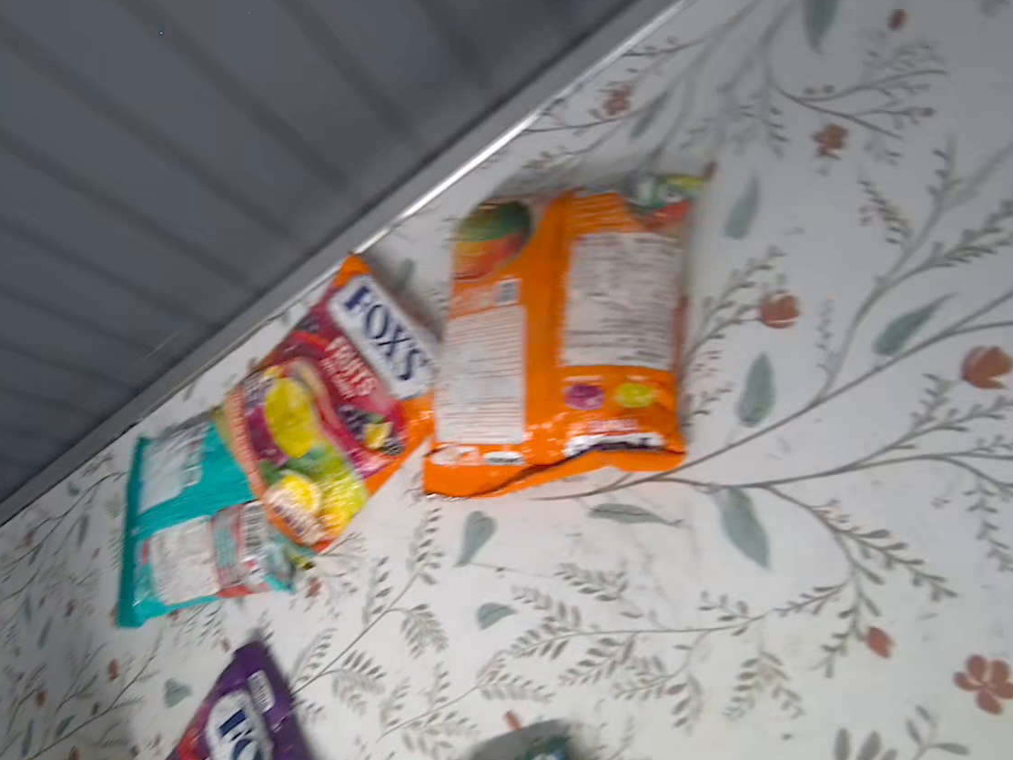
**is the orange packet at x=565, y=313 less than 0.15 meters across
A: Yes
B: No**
A

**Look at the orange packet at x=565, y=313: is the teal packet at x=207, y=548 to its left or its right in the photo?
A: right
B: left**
B

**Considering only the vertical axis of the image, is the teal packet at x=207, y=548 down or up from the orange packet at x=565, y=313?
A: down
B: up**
A

